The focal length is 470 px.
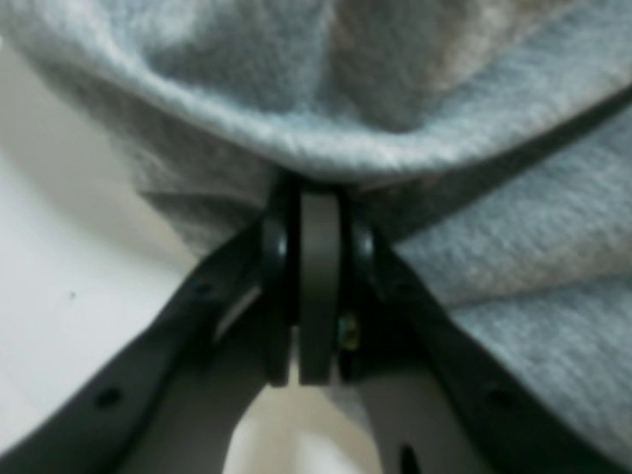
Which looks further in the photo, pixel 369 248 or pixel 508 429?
pixel 369 248

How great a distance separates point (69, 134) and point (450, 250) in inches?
4.01

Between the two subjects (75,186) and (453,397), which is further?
(75,186)

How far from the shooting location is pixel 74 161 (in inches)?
4.87

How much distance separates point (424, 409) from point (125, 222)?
0.304 ft

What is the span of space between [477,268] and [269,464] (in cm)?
7.9

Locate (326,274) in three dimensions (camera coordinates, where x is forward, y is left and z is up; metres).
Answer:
(0.086, -0.002, -0.007)

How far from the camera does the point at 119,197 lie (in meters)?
0.12

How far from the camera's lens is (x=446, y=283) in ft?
0.36

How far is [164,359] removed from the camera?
6.6cm

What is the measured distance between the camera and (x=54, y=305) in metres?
0.13

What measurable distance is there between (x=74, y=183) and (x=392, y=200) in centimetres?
8.4

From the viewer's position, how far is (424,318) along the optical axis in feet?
0.25

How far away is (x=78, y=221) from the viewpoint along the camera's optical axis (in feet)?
0.41

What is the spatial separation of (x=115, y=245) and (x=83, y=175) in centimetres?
2.0

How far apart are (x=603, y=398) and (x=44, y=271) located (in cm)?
14.4

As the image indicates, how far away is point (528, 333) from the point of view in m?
0.11

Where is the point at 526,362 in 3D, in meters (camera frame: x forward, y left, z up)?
(0.111, -0.050, -0.030)

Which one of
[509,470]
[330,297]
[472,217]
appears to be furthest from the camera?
[472,217]

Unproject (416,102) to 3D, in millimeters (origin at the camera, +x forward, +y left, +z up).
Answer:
(99, -21, 28)

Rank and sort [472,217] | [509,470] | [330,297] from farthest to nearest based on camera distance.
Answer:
[472,217] > [330,297] > [509,470]

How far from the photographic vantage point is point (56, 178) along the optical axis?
0.12 m

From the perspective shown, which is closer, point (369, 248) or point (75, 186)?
point (369, 248)
